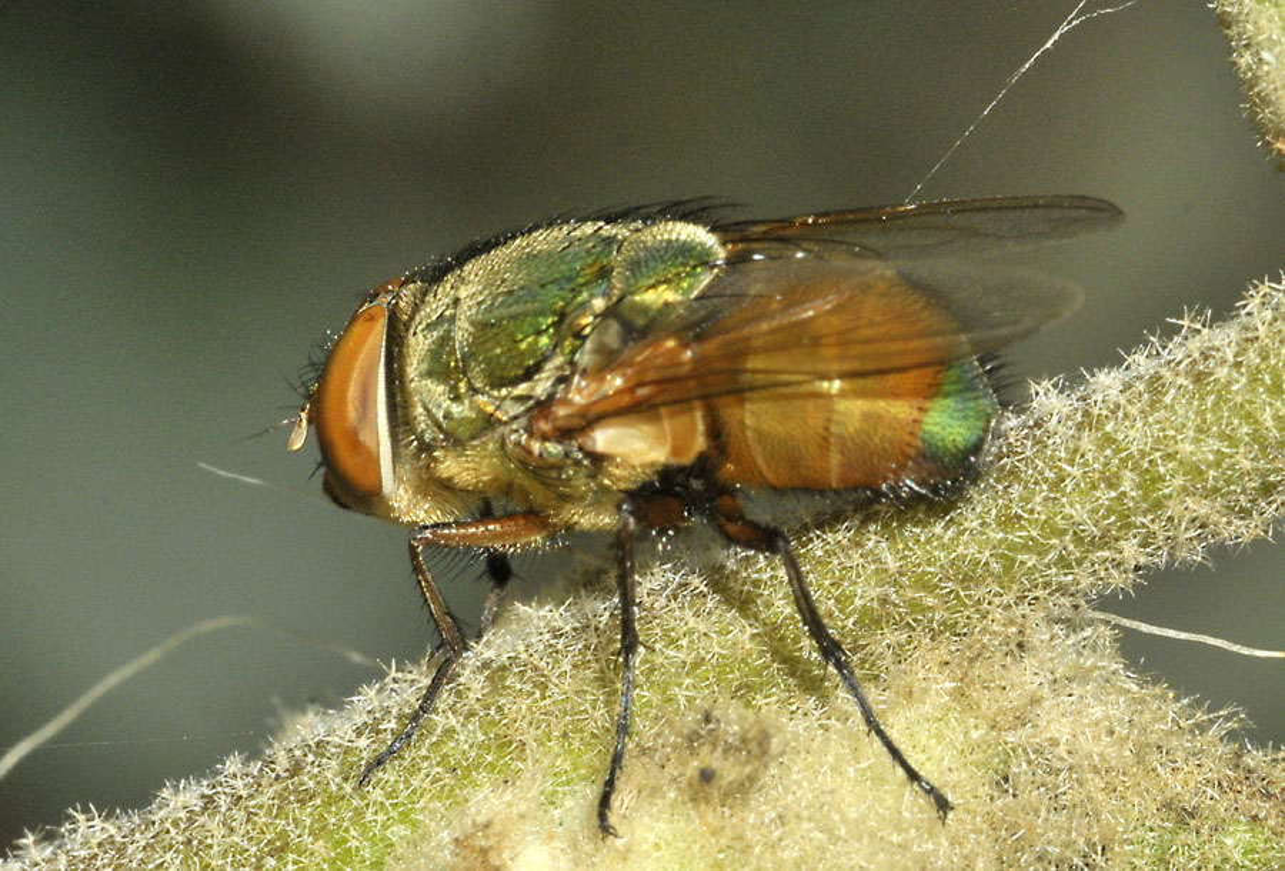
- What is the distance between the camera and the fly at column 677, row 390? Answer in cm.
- 2.6 centimetres
